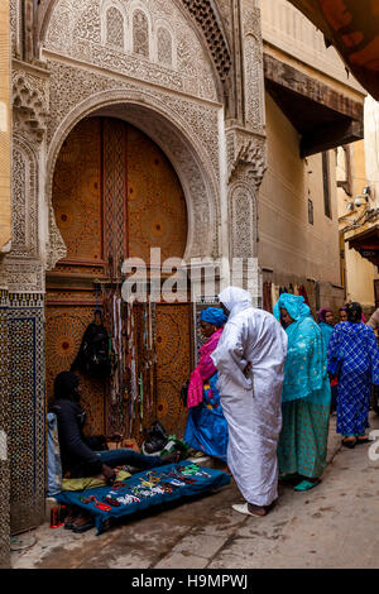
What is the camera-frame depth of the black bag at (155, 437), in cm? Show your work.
Opposite edges: (155, 420), (155, 453)
Real span across the view ~ 32.3 cm
Span in the image = 453 - 420 = 33 px
Focal length ~ 540 px
Distance from the camera = focal length * real span / span in the image = 540 * 32.3 / 33 = 528.5 cm
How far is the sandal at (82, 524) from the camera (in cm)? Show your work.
Opposite edges: (72, 523), (94, 523)
Real span across the view ~ 15.0 cm
Span in the image = 94 - 72 = 22 px
Distance from the camera = focal length * real span / span in the image = 540 * 15.0 / 22 = 368.2 cm
